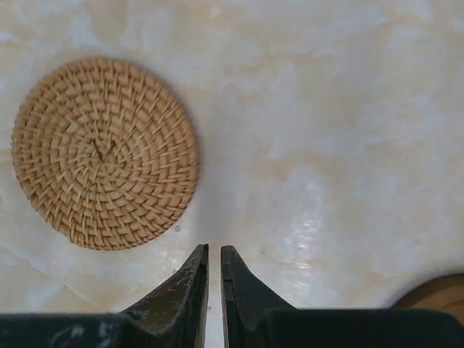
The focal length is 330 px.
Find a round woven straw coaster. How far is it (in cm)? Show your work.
Location: (105, 153)
Endpoints: (55, 70), (157, 236)
Size in pixels = √((157 - 55)² + (236 - 70)²) = 195 px
Physical size ≈ 9.9 cm
Depth = focal length · physical size / size in pixels = 330 · 9.9 / 195 = 16.8 cm
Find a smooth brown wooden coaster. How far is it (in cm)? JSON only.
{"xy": [452, 303], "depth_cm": 18.1}
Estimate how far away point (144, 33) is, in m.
0.16
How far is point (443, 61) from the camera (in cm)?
16.4
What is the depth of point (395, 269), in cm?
18.8
